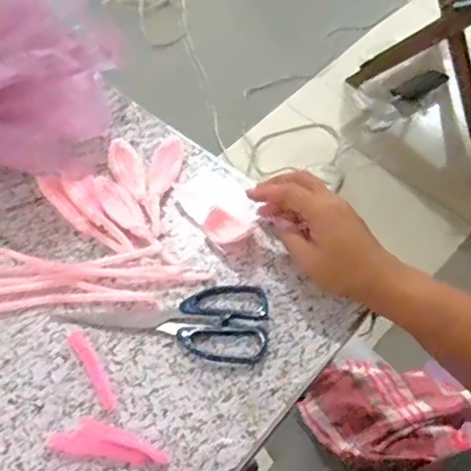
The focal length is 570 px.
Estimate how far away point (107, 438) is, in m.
0.435
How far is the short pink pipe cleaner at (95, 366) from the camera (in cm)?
46.8
